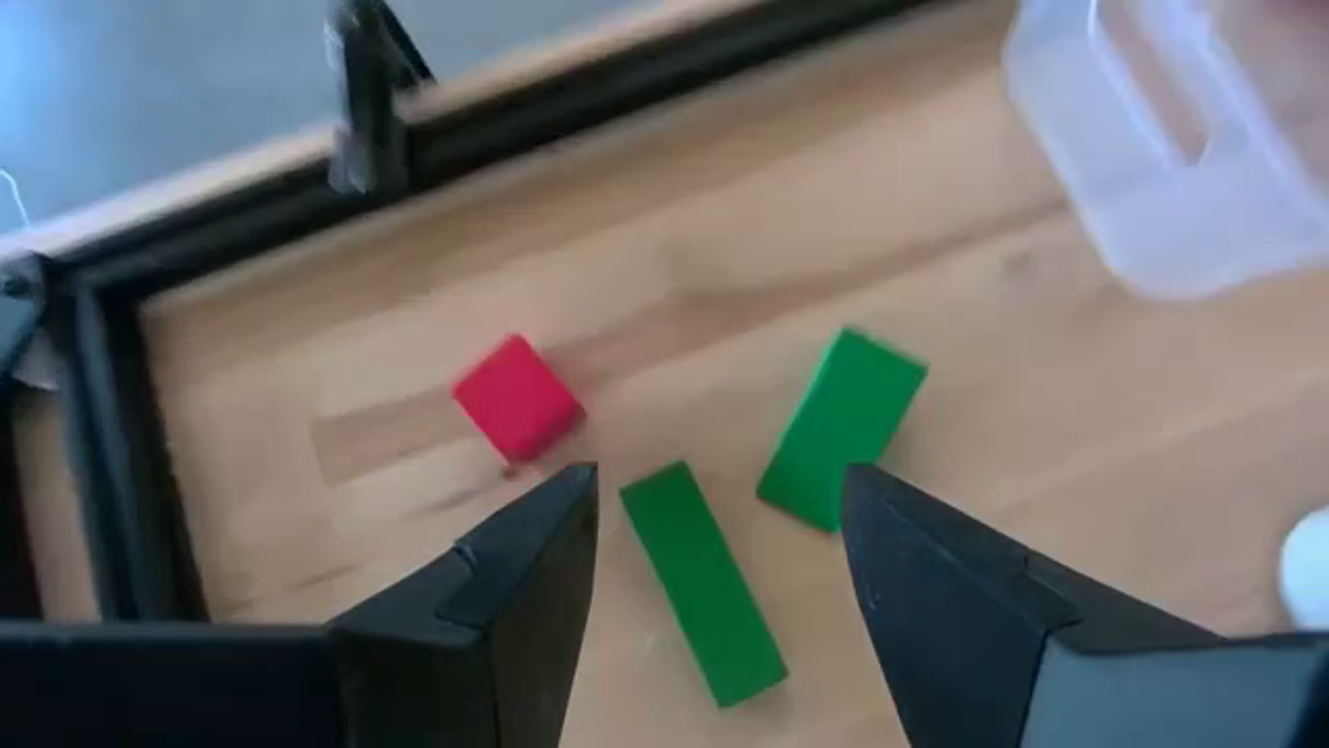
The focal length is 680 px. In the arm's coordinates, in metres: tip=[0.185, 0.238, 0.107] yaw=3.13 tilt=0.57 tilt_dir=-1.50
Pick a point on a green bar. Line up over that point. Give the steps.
Green bar: at (727, 632)
Spot straight below the gripper: (719, 513)
Gap right in the image ≈ 0.001 m
Gap up in the image ≈ -0.037 m
Image right, in the arm's axes = (cos(yaw), sin(yaw)) = (cos(3.13), sin(3.13)) = (-1.000, 0.012)
Image up, in the arm's axes = (-sin(yaw), cos(yaw)) = (-0.012, -1.000)
Move = gap right × image right + gap up × image up = 0.001 × (-1.000, 0.012) + (-0.037) × (-0.012, -1.000) = (-0.001, 0.037) m
New position = tip + move = (0.185, 0.238) + (-0.001, 0.037) = (0.184, 0.275) m
Length of the move = √((-0.001)² + 0.037²) = 0.037 m
Lined up before the move (within 0.02 m)? 0.037 ≥ 0.02, so no
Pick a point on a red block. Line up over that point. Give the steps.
Red block: at (520, 404)
Spot straight below the gripper: (719, 513)
Gap right in the image ≈ -0.063 m
Gap up in the image ≈ 0.034 m
Image right, in the arm's axes = (cos(yaw), sin(yaw)) = (cos(3.13), sin(3.13)) = (-1.000, 0.012)
Image up, in the arm's axes = (-sin(yaw), cos(yaw)) = (-0.012, -1.000)
Move = gap right × image right + gap up × image up = -0.063 × (-1.000, 0.012) + 0.034 × (-0.012, -1.000) = (0.063, -0.035) m
New position = tip + move = (0.185, 0.238) + (0.063, -0.035) = (0.248, 0.203) m
Length of the move = √(0.063² + (-0.035)²) = 0.072 m
Lined up before the move (within 0.02 m)? 0.072 ≥ 0.02, so no
